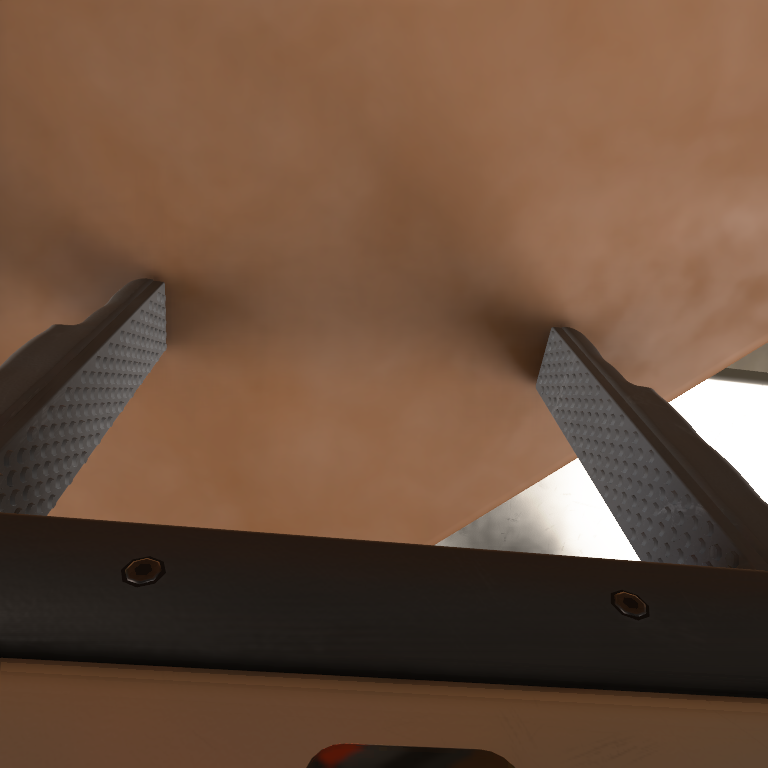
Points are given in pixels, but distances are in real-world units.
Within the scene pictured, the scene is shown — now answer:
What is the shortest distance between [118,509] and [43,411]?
13.1 cm

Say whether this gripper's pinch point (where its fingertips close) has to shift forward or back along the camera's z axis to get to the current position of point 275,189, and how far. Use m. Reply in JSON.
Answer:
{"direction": "back", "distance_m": 0.021}

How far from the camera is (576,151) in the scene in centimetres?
18.6

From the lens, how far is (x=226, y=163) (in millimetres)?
183

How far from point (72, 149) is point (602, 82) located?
0.157m

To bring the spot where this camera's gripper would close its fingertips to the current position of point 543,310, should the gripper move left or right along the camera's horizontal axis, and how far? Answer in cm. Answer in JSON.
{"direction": "right", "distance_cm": 6.3}

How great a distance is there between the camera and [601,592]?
0.077 meters

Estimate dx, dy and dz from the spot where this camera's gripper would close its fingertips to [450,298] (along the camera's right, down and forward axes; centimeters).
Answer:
(3.1, -1.3, -0.3)

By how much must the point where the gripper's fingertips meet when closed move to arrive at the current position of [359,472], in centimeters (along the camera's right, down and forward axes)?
(-0.1, 5.0, 2.7)

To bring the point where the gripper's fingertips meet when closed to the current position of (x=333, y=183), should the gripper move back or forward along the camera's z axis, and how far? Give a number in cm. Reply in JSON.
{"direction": "back", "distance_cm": 2.1}

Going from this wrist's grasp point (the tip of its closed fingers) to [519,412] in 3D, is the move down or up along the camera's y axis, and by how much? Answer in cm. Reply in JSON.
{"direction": "down", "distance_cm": 2.7}

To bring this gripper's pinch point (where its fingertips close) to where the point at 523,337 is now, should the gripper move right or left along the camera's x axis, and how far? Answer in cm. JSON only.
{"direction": "right", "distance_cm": 5.7}

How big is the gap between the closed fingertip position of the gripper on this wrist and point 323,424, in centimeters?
3.8

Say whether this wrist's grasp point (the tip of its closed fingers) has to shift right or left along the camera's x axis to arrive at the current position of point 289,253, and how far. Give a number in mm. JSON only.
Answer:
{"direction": "left", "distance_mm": 22}

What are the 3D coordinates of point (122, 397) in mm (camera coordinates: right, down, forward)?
(-71, 4, 165)

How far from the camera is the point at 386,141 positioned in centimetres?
18.2

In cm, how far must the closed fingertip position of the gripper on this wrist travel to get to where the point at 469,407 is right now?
4.9

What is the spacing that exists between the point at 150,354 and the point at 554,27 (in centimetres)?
15.1

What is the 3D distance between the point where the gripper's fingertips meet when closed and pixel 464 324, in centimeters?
3.6

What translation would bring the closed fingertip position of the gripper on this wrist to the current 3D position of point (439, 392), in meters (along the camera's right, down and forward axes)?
(0.028, 0.019, 0.013)
